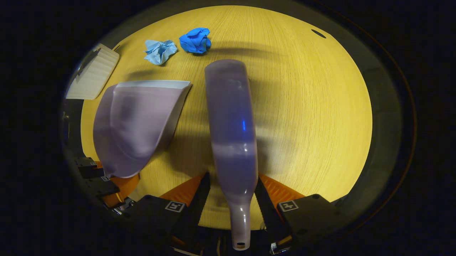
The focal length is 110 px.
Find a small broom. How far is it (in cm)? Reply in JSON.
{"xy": [231, 128], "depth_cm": 9.4}
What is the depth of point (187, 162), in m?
0.14
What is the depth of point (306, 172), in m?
0.13
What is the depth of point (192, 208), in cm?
6.7
